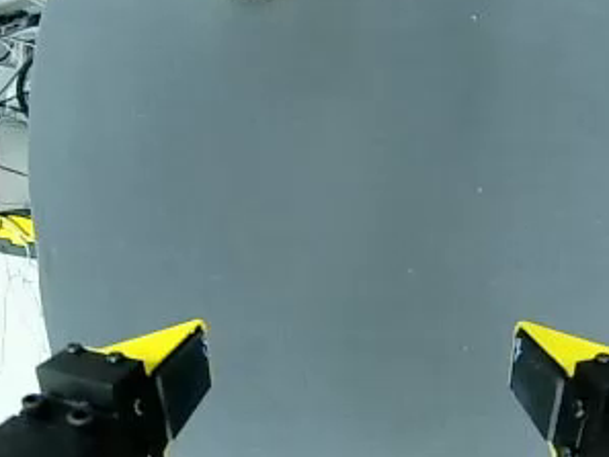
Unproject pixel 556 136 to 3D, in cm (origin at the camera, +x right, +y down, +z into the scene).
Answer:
(20.2, -6.9, 29.8)

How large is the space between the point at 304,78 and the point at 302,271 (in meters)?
0.151

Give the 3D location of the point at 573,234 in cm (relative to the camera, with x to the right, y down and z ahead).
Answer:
(22.0, 1.2, 30.7)

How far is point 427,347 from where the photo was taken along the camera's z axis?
0.337 metres

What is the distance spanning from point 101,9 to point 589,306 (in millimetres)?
522

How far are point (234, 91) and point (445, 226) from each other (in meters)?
0.198

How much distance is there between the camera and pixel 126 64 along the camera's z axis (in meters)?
0.340

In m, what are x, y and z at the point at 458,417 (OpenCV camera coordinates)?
(0.130, 0.173, 0.343)

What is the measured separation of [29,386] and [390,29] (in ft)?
5.973

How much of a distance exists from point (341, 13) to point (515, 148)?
0.176 meters

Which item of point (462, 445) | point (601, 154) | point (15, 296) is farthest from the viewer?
point (15, 296)

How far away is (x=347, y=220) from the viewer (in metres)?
0.331

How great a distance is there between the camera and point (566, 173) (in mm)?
301

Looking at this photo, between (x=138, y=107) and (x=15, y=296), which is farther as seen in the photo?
(x=15, y=296)

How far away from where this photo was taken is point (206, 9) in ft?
1.062

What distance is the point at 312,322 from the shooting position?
347 millimetres

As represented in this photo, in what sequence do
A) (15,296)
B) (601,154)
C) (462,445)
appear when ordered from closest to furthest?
1. (601,154)
2. (462,445)
3. (15,296)

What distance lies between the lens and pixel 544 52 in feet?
0.949

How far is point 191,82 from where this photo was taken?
13.14 inches

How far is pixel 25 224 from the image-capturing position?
1.190 meters

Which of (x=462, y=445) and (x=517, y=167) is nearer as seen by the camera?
(x=517, y=167)

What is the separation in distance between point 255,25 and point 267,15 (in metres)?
0.013
